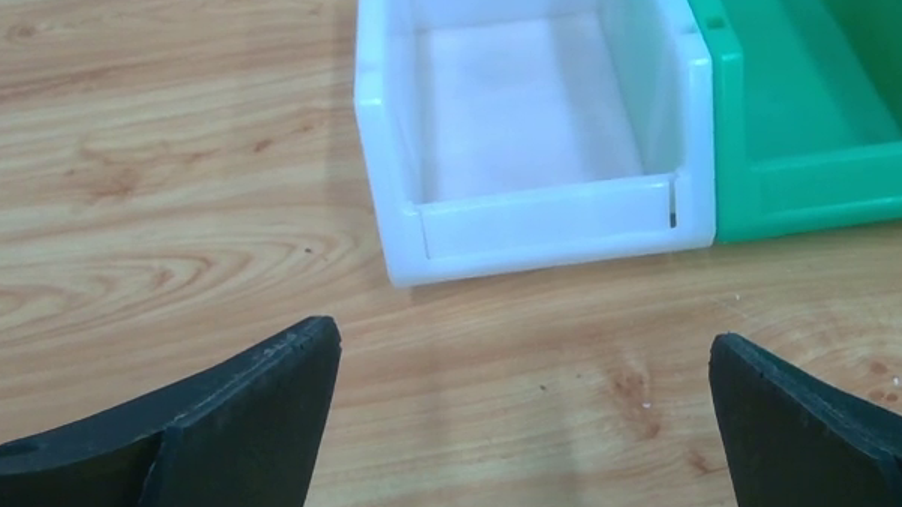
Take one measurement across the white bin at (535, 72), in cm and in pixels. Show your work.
Real span: about 12.0 cm
Edge pixels: (354, 90), (711, 84)
Span in the image = sqrt((711 - 354)^2 + (90 - 84)^2) = 357 px
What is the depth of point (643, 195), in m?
0.23
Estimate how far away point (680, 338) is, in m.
0.25
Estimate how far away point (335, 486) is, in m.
0.22
